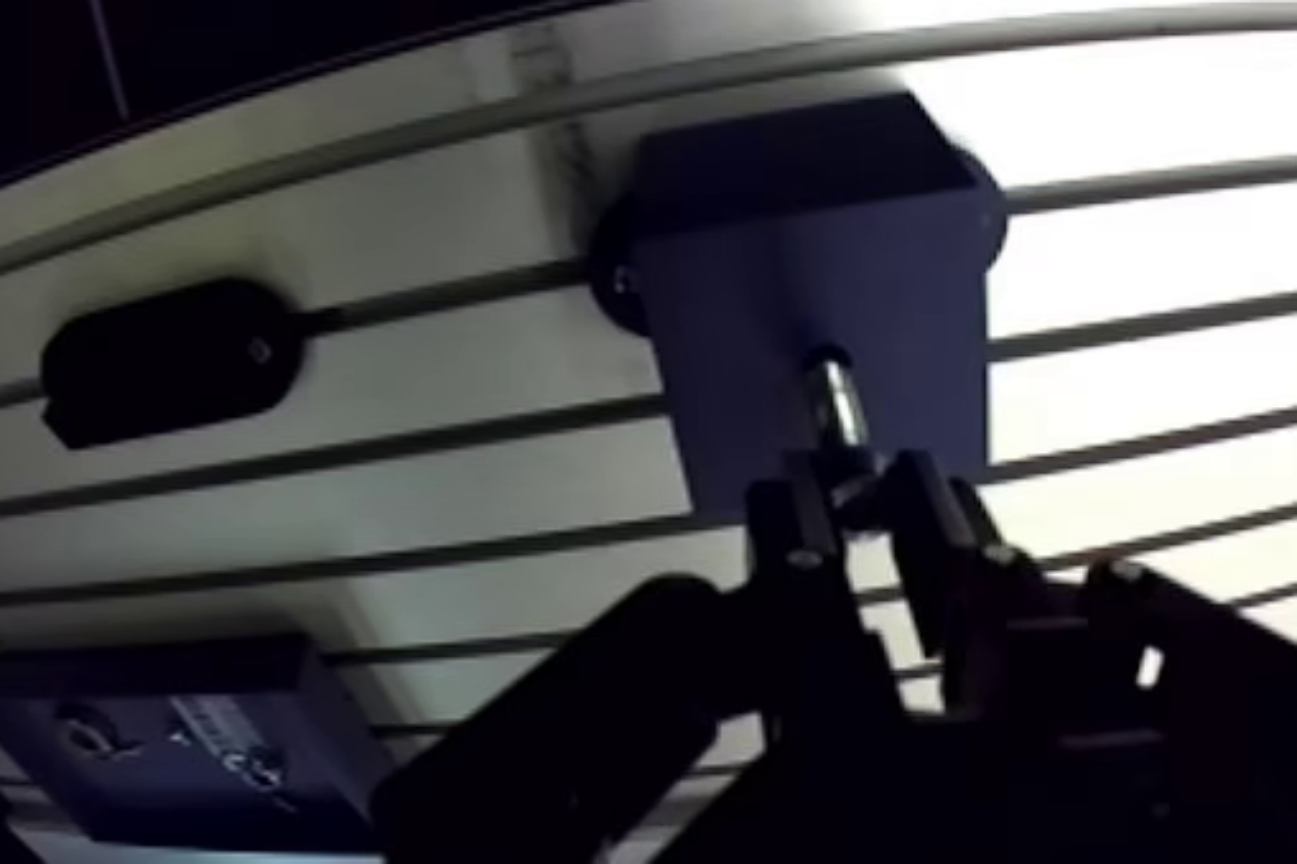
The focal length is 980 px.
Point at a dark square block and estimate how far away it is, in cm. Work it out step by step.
Pixel: (814, 251)
Edges: (640, 334), (987, 276)
Apparent span = √((987 - 640)² + (334 - 276)²) = 352 px
Physical span ≈ 7.6 cm
Distance from the camera = focal length × physical span / apparent span = 980 × 7.6 / 352 = 21.2 cm
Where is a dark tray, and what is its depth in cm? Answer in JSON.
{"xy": [146, 720], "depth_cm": 39.7}
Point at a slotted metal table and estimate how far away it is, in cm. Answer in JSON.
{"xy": [1242, 133], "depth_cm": 25.3}
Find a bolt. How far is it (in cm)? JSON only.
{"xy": [834, 409], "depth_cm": 19.6}
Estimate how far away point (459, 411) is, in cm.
30.9
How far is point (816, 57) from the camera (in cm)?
25.0
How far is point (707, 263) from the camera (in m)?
0.202
